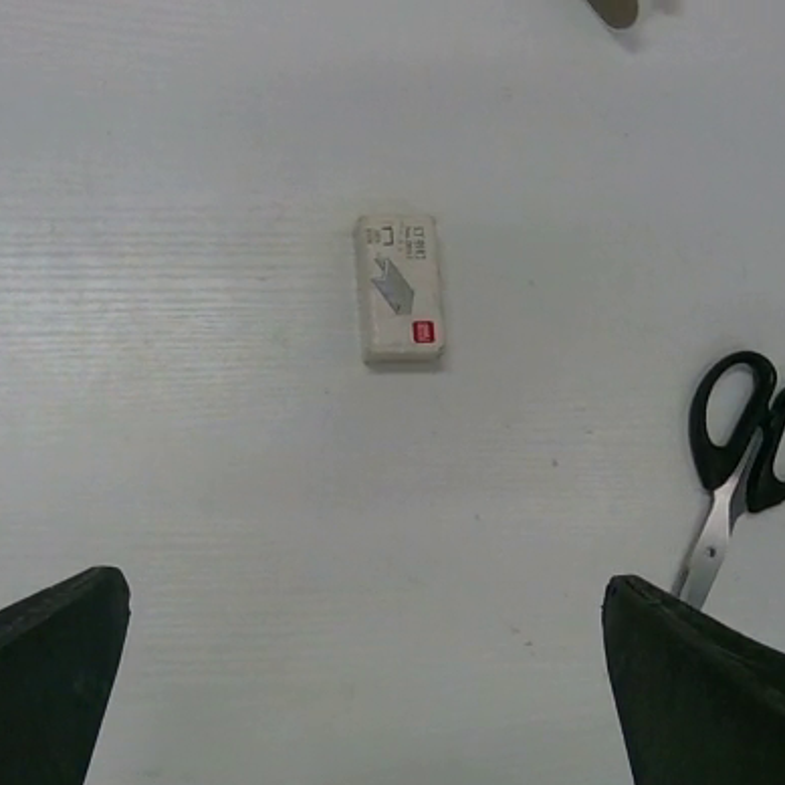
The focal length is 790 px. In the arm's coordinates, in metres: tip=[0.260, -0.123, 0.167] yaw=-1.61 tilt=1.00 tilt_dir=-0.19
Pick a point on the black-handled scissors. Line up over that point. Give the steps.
Black-handled scissors: pixel (735, 469)
Where the gripper would land: (287, 582)
Offset right in the picture ≈ 0.183 m
Offset up in the picture ≈ 0.047 m
Picture right, in the arm's axes = (cos(yaw), sin(yaw)) = (cos(-1.61), sin(-1.61)) = (-0.039, -0.999)
Picture up, in the arm's axes = (-sin(yaw), cos(yaw)) = (0.999, -0.039)
Move = offset right · picture right + offset up · picture up = 0.183 · (-0.039, -0.999) + 0.047 · (0.999, -0.039) = (0.040, -0.185) m
Target = tip + move = (0.260, -0.123) + (0.040, -0.185) = (0.300, -0.308) m
Distance to move = √(0.040² + (-0.185)²) = 0.189 m
Lined up before moving (within 0.02 m)? 0.189 ≥ 0.02, so no
